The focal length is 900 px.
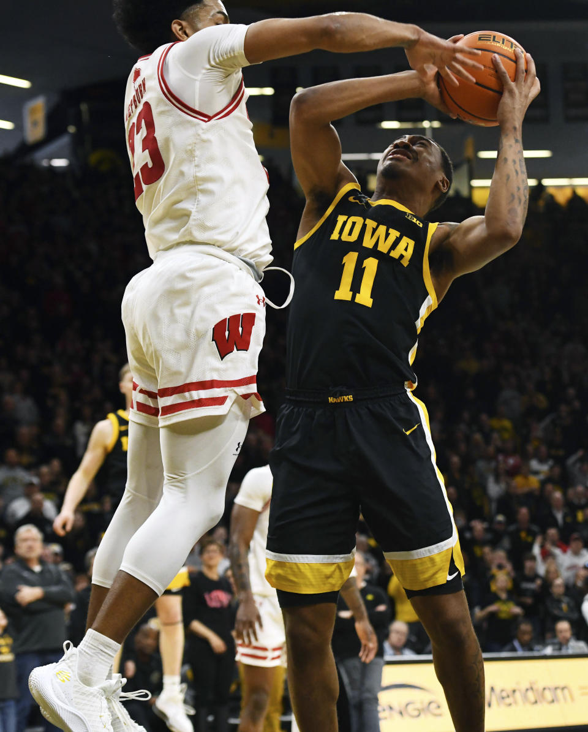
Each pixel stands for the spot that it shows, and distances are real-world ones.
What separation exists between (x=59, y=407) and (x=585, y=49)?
12.3m

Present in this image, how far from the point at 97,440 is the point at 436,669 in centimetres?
366

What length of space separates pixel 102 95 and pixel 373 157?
5360mm

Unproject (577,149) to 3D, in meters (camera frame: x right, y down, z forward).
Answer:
(5.63, -4.30, 17.89)

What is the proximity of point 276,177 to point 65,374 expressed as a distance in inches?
239

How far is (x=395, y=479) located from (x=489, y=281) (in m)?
15.2

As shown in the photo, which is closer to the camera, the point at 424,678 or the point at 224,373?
the point at 224,373

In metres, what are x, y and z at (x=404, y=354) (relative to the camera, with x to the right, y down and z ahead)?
(0.39, -0.04, 3.15)

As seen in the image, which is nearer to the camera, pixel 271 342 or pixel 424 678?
pixel 424 678

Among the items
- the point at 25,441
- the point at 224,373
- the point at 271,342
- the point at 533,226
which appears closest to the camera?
the point at 224,373

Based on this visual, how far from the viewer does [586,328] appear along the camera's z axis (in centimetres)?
1681

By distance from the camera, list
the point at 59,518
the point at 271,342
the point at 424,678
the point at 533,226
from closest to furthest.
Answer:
the point at 59,518
the point at 424,678
the point at 271,342
the point at 533,226

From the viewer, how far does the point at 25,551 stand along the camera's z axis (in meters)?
7.12

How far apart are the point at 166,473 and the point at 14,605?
16.2 feet

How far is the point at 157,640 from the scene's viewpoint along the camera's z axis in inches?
307

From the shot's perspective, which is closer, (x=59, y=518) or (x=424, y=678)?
(x=59, y=518)

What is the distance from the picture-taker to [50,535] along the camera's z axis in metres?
9.78

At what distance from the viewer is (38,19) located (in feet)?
49.9

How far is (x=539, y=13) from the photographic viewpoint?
15039 millimetres

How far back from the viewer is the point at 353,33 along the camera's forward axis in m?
2.57

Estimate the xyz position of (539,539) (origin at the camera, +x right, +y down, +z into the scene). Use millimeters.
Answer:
(3193, 2251, 11711)

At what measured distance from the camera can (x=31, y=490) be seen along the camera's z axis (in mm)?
9898

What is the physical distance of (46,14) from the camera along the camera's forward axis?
49.6 feet
